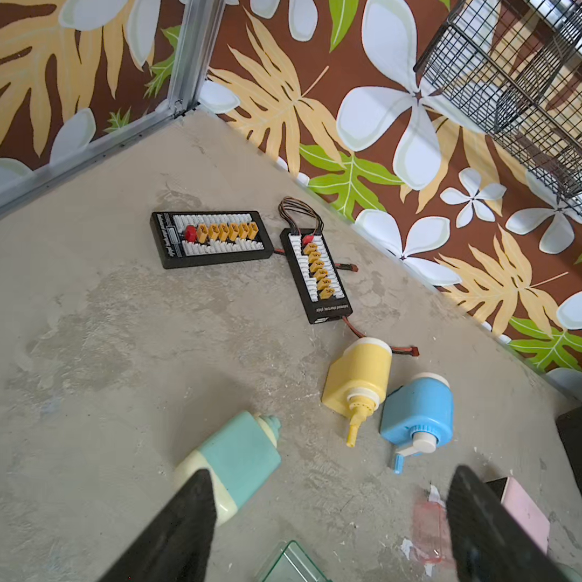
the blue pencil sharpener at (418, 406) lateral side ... right
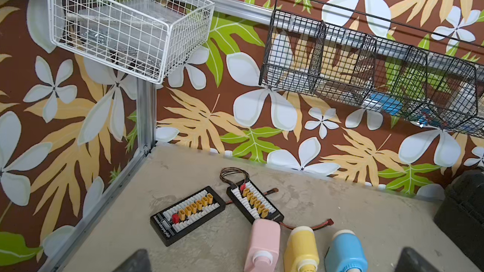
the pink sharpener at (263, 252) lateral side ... left
